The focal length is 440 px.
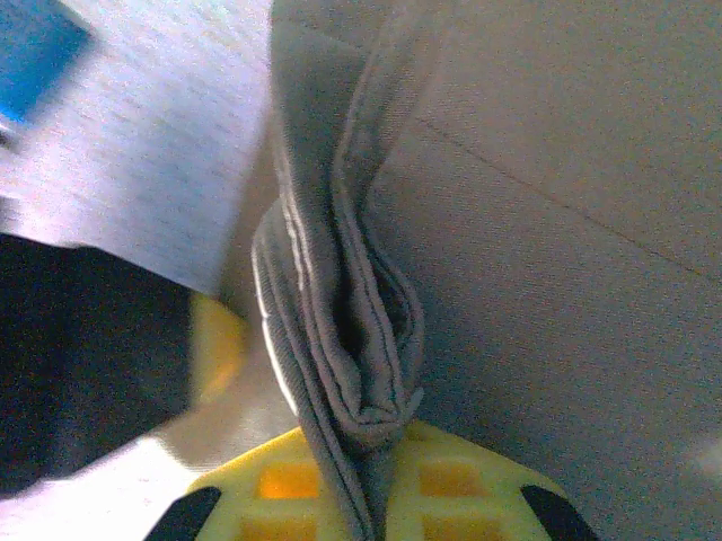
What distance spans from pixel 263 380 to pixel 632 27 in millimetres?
163

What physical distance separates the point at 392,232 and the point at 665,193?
0.250 ft

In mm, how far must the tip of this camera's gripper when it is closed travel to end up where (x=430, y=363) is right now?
49

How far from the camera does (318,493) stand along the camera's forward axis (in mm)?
71

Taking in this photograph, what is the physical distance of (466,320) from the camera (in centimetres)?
13.5

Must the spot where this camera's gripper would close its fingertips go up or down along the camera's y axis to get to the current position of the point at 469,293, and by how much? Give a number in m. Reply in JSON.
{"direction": "up", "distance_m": 0.029}

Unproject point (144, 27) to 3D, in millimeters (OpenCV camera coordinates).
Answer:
(-96, -109, 192)

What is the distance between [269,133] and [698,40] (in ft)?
0.442

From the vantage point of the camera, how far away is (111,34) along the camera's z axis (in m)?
0.200

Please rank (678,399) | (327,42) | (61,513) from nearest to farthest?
(678,399), (327,42), (61,513)

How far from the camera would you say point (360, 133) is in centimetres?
13.9

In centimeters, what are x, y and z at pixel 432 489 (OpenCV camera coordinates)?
(1.1, 3.5, 7.1)

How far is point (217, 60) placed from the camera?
0.177 meters

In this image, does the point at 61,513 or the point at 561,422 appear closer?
the point at 561,422

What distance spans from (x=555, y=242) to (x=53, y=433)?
5.64 inches

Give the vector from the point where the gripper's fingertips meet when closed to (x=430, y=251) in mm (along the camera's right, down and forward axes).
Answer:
(20, -42, 45)

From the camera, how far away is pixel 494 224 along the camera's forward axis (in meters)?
0.133

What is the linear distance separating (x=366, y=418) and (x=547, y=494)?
3.2cm

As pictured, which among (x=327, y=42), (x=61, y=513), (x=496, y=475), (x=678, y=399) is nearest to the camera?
(x=496, y=475)

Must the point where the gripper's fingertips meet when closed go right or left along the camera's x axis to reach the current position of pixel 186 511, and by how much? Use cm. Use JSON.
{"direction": "left", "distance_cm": 2.5}

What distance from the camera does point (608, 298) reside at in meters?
0.123

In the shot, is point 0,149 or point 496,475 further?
point 0,149

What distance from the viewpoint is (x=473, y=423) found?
5.29 inches

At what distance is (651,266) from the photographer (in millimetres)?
119

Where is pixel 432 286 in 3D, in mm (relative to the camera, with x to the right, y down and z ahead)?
(22, 4, 138)

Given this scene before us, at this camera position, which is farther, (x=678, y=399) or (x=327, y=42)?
(x=327, y=42)

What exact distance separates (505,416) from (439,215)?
0.210 feet
